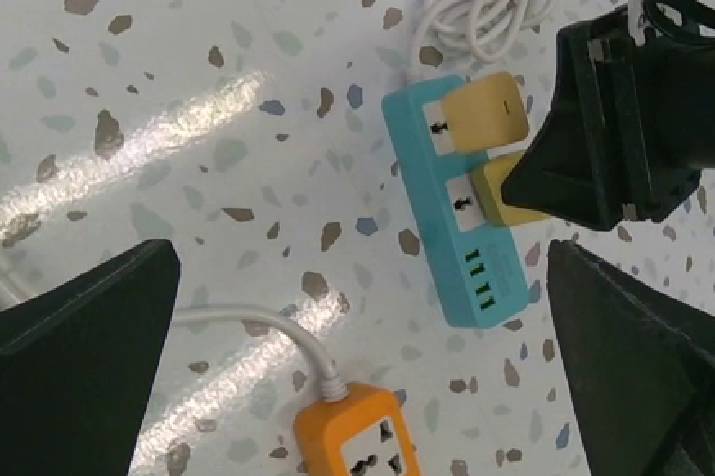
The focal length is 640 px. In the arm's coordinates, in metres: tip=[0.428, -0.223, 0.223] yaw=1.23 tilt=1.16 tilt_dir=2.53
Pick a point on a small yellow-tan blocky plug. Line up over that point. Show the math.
Small yellow-tan blocky plug: pixel (485, 112)
Spot straight below the gripper: (160, 279)
Error right in the picture ~ 0.162 m
Error up in the picture ~ 0.097 m
Picture right, in the arm's axes = (cos(yaw), sin(yaw)) = (cos(1.23), sin(1.23)) = (0.334, 0.942)
Picture up, in the arm's axes = (-sin(yaw), cos(yaw)) = (-0.942, 0.334)
Move = error right * picture right + error up * picture up = 0.162 * (0.334, 0.942) + 0.097 * (-0.942, 0.334) = (-0.037, 0.185) m
New position = tip + move = (0.428, -0.223) + (-0.037, 0.185) = (0.391, -0.038) m
Distance to move = sqrt((-0.037)**2 + 0.185**2) = 0.189 m
Already lined up (within 0.02 m)? 0.189 >= 0.02, so no
